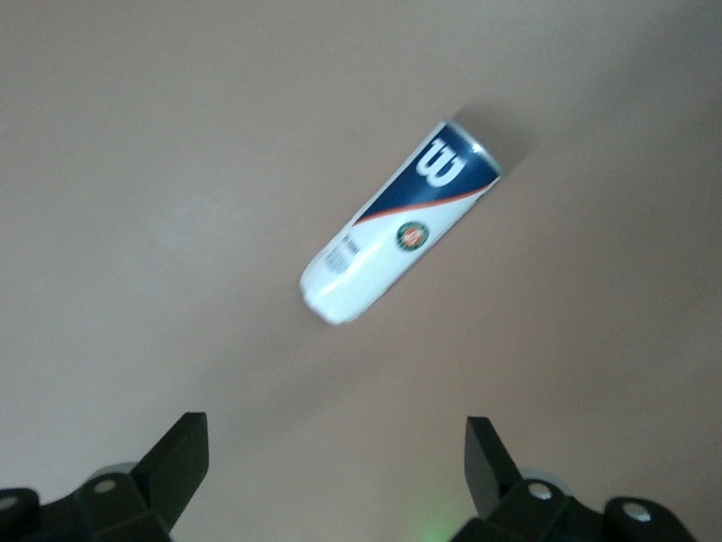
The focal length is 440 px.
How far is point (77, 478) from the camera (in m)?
0.619
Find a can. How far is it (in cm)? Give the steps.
Pixel: (449, 169)
Endpoints: (311, 308), (477, 142)
Size in the image = √((477 - 311)² + (308 - 142)²) = 235 px
True size ≈ 21.1 cm
Distance = focal length × true size / size in the image = 440 × 21.1 / 235 = 39.5 cm
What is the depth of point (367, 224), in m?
0.393
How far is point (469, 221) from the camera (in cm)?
44.9
